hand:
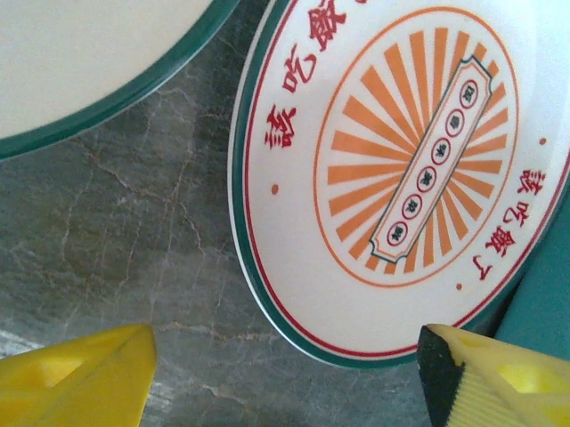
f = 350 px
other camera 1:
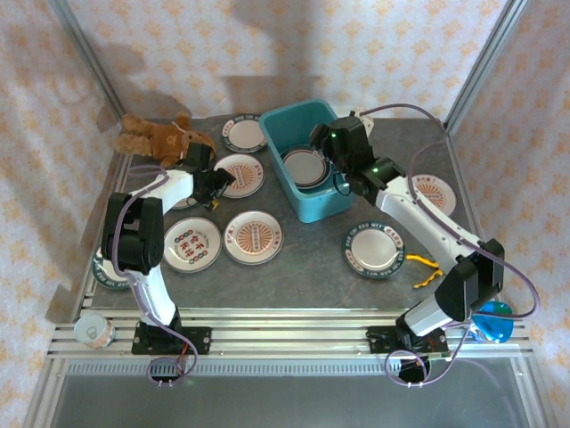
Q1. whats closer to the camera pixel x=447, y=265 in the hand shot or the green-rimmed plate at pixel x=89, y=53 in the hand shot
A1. The closer one is the green-rimmed plate at pixel x=89, y=53 in the hand shot.

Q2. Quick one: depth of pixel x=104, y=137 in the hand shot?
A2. I'd estimate 0.093 m.

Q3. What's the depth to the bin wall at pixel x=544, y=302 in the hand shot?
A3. The bin wall at pixel x=544, y=302 in the hand shot sits about 0.191 m away.

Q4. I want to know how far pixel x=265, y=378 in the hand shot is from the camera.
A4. Depth: 0.146 m.

